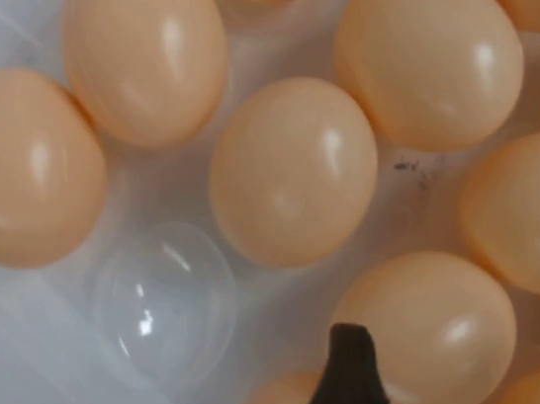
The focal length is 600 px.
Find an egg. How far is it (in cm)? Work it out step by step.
Position in the image: (436, 315)
Edge pixels: (390, 261), (480, 403)
Apparent size = √((480 − 390)² + (403 − 261)²) = 168 px
True size ≈ 4.4 cm
Distance from the camera = focal length × true size ÷ apparent size = 600 × 4.4 ÷ 168 = 15.7 cm
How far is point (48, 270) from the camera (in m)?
0.204
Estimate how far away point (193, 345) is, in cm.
19.8
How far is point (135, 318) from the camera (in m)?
0.198
